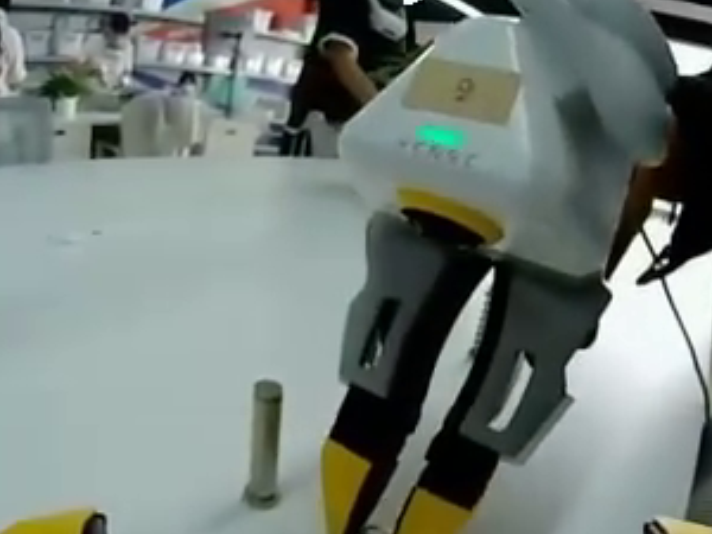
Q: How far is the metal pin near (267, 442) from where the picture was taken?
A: 0.187 m
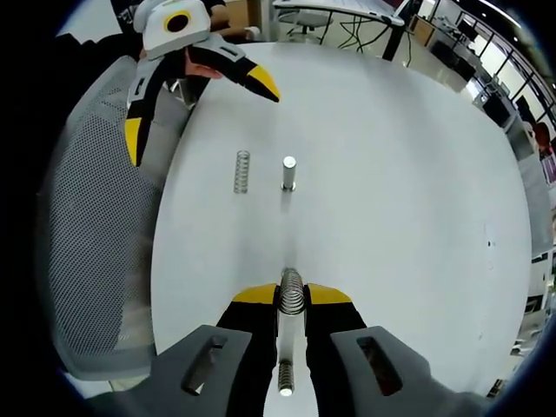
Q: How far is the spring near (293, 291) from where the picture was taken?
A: 0.112 m
